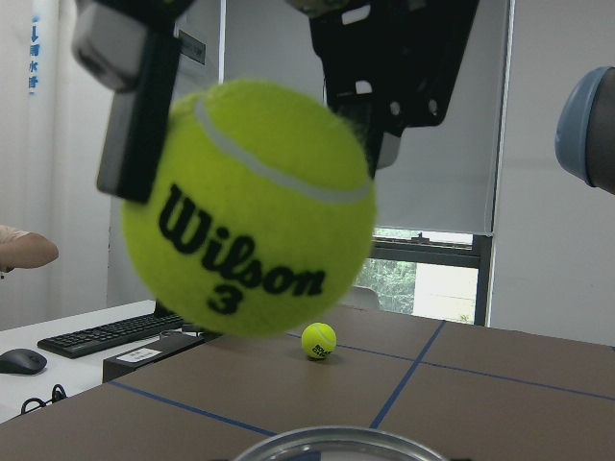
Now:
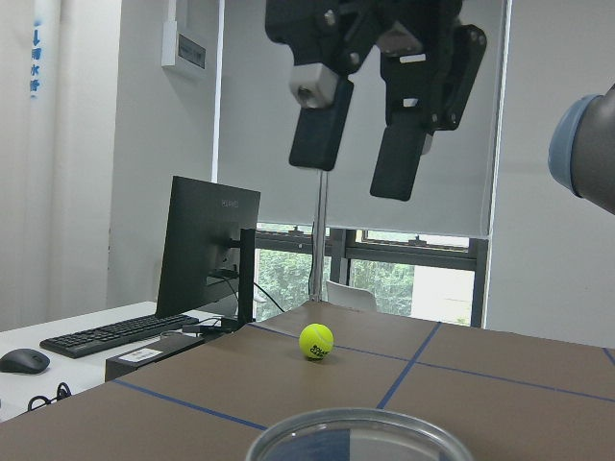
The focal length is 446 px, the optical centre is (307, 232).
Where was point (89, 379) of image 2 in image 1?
[87, 380]
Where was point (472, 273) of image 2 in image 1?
[475, 270]
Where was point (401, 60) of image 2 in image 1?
moved
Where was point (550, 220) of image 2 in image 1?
[554, 217]
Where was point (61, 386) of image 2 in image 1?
[57, 388]
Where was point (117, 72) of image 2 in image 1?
hidden
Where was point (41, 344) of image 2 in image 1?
[39, 344]
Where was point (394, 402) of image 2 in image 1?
[399, 405]
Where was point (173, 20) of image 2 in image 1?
hidden
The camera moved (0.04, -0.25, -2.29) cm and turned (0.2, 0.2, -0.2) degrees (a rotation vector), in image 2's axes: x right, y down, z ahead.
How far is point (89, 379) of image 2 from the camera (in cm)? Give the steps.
In image 1: (87, 380)
Lens distortion: small
Without the rotation = (87, 380) rotated by (-0.2, -0.2, 0.2) degrees = (84, 381)
Shift in x = 84 − 89 = -5 px, too small to triangulate
Depth by eye ≈ 94.1 cm
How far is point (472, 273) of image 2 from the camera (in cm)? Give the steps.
In image 1: (475, 270)
Lens distortion: small
Without the rotation = (475, 270) rotated by (-0.2, -0.2, 0.2) degrees = (473, 272)
Shift in x = 473 − 472 = 1 px, too small to triangulate
Depth by eye ≈ 264.6 cm
